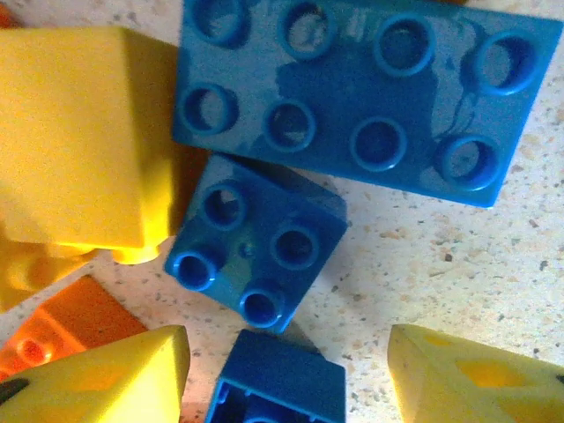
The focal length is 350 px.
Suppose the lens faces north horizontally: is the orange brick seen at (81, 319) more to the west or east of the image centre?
West
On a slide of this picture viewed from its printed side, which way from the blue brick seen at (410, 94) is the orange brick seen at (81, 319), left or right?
Left
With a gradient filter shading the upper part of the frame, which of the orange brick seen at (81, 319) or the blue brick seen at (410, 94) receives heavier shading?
The blue brick
